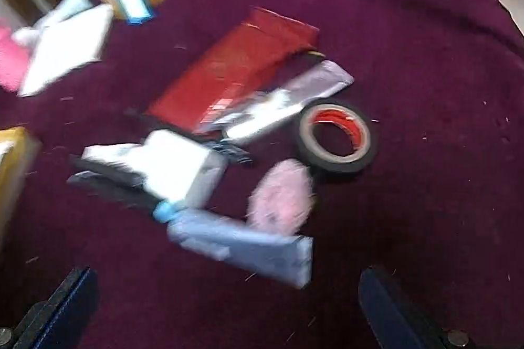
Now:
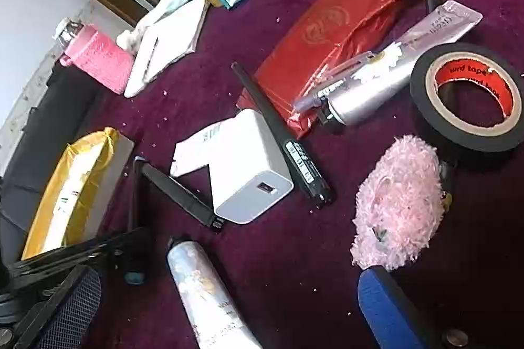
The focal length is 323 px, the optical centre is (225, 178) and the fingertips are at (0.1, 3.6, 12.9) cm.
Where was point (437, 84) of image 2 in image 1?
[311, 124]
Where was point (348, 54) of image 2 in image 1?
[245, 91]
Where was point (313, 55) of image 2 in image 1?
[215, 88]
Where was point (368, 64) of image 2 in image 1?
[260, 102]
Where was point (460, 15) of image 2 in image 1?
[336, 75]
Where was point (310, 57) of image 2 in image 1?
[212, 89]
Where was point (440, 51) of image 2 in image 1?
[315, 102]
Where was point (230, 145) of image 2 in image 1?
[165, 158]
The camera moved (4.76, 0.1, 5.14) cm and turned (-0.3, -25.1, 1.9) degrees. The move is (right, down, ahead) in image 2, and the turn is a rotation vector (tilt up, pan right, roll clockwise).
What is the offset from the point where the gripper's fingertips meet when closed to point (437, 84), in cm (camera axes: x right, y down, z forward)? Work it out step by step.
Match in image 1: (311, 124)
Lens distortion: too large to triangulate
Depth: about 11.5 cm
Right of the camera: about 9.3 cm
Down from the camera: about -4.2 cm
Offset = (right, down, depth) - fingertips = (9.3, -4.2, 11.5) - (0.1, 3.6, 12.9) = (9.2, -7.8, -1.4) cm
Between the fingers? no
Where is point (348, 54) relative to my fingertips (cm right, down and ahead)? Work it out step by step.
Match in image 1: (245, 91)
Lens distortion: too large to triangulate
Depth: about 18.5 cm
Right of the camera: about 7.9 cm
Down from the camera: about -7.9 cm
Offset = (right, down, depth) - fingertips = (7.9, -7.9, 18.5) - (0.1, 3.6, 12.9) = (7.8, -11.5, 5.6) cm
Between the fingers? no
